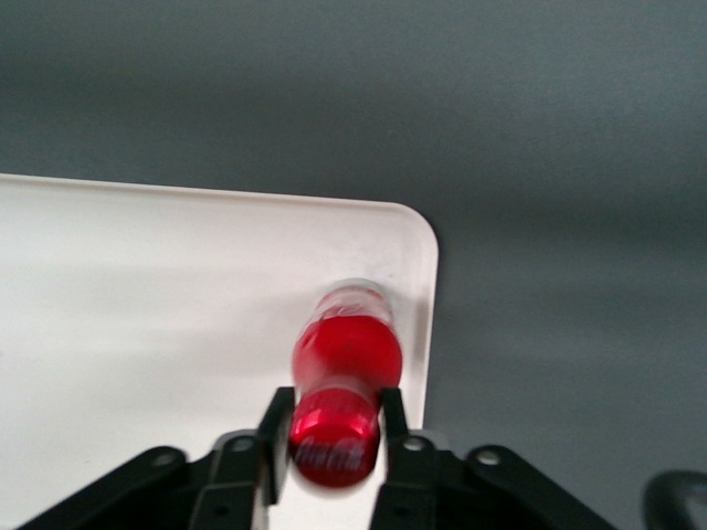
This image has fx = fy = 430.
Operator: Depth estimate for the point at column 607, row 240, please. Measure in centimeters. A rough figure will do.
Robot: 30 centimeters
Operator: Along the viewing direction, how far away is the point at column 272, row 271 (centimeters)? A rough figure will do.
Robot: 30 centimeters
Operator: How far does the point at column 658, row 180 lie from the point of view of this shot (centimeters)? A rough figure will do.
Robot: 30 centimeters
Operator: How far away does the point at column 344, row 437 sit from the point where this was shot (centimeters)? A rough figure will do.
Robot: 12 centimeters
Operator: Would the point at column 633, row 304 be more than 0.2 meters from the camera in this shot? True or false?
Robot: true
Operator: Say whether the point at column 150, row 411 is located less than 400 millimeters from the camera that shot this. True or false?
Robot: true
